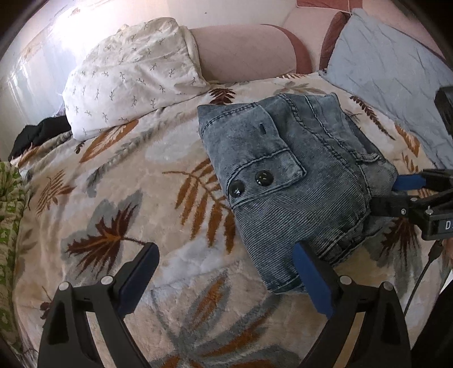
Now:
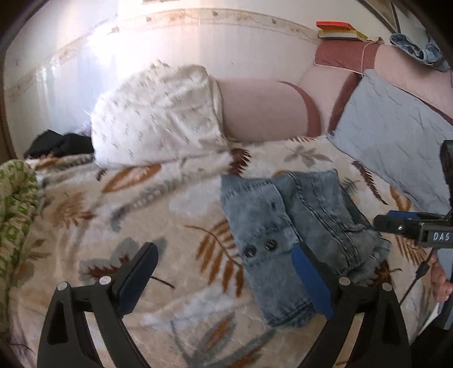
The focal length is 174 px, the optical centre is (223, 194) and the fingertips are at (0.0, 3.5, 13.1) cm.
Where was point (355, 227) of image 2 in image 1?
[368, 157]
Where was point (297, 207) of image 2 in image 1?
[295, 130]
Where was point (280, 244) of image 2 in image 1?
[277, 177]
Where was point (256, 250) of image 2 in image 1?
[244, 186]
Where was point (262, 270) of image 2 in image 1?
[256, 214]
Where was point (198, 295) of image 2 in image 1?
[178, 253]
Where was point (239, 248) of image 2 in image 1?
[223, 186]
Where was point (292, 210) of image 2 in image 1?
[288, 135]
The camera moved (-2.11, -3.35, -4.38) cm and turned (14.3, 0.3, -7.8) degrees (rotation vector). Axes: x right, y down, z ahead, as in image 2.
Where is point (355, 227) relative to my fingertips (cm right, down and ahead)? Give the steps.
Same point in image 1: (368, 157)
Lens distortion: too large to triangulate
Estimated depth ≈ 19.0 cm
Right of the camera ≈ 18.5 cm
Down from the camera ≈ 4.6 cm
Offset = (right, down, depth) - fingertips = (18.5, 4.6, 19.0) - (0.0, 3.5, 13.1) = (18.5, 1.1, 5.9) cm
If I closed now, would that point be between the fingertips? no
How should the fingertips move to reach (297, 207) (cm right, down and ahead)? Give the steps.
Same point in image 1: (295, 130)
Lens distortion: too large to triangulate
Estimated depth ≈ 21.6 cm
Right of the camera ≈ 9.9 cm
Down from the camera ≈ 1.6 cm
Offset = (right, down, depth) - fingertips = (9.9, 1.6, 21.6) - (0.0, 3.5, 13.1) = (9.9, -1.9, 8.5) cm
If I closed now, would that point be between the fingertips? no
